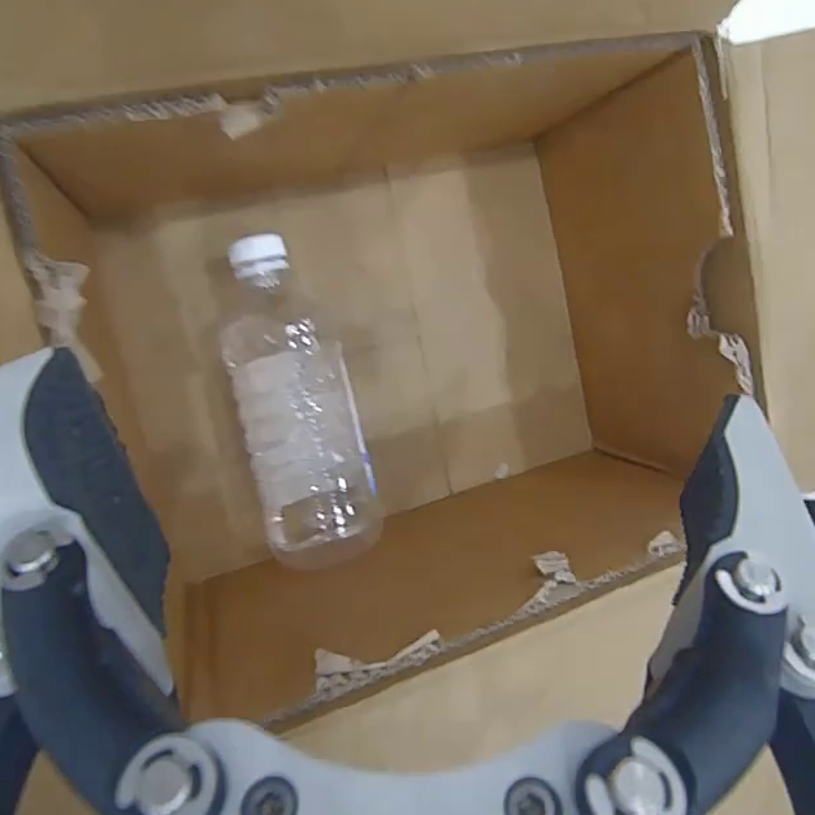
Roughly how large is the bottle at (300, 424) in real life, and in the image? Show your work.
Physical size ≈ 18.3 cm
Edge pixels: (254, 236), (334, 563)
Size in the image = √((334 − 254)² + (563 − 236)²) = 337 px
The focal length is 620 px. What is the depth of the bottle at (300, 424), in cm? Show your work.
Depth = focal length × physical size ÷ size in the image = 620 × 18.3 ÷ 337 = 33.7 cm
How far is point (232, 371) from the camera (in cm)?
34.0
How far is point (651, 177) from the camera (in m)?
0.334
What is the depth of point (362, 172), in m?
0.392
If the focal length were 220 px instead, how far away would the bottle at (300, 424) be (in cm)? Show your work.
Depth = focal length × physical size ÷ size in the image = 220 × 18.3 ÷ 337 = 11.9 cm
